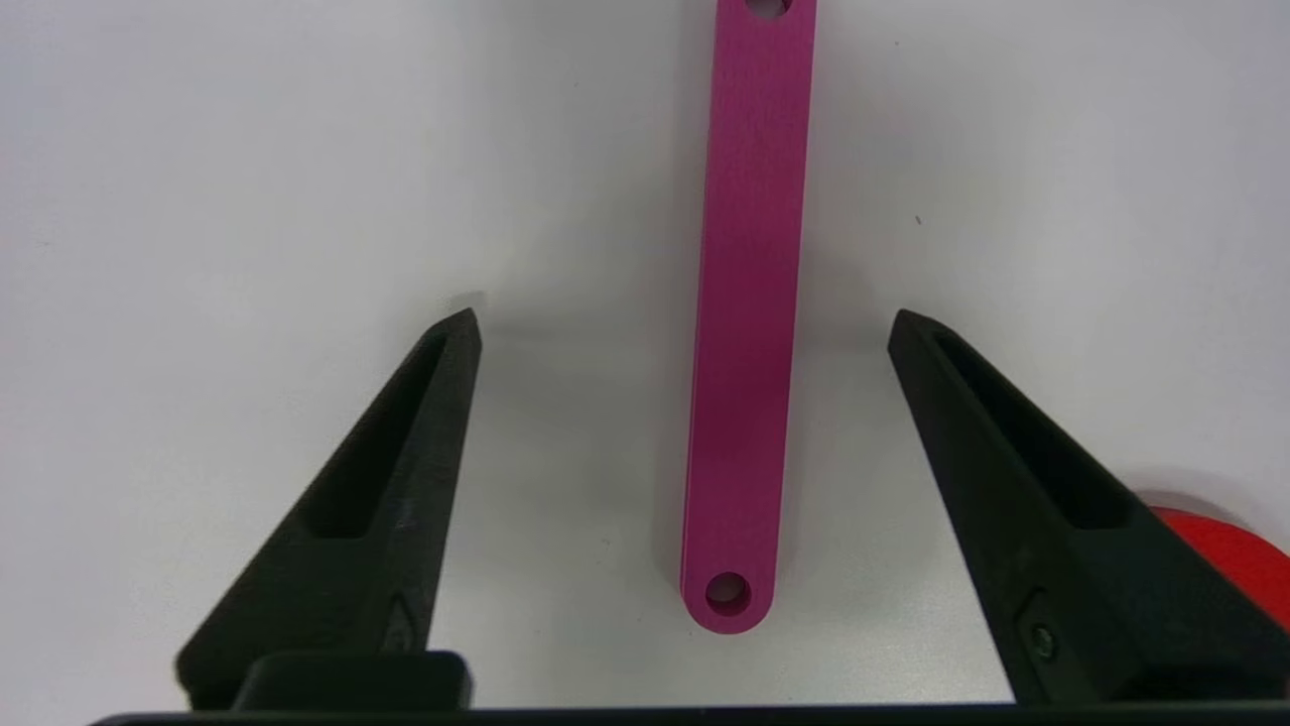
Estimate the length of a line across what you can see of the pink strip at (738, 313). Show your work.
True size ~ 1.8 cm
Opposite edges: (699, 311), (794, 318)
Size in pixels = sqrt((794 - 699)**2 + (318 - 311)**2) = 95 px
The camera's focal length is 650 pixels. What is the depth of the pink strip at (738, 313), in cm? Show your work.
Depth = focal length * true size / size in pixels = 650 * 1.8 / 95 = 12.3 cm
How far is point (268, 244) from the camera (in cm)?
13.3
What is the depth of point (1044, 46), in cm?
12.8
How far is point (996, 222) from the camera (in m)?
0.130
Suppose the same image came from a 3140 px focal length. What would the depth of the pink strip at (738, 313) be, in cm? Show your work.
Depth = focal length * true size / size in pixels = 3140 * 1.8 / 95 = 59.5 cm
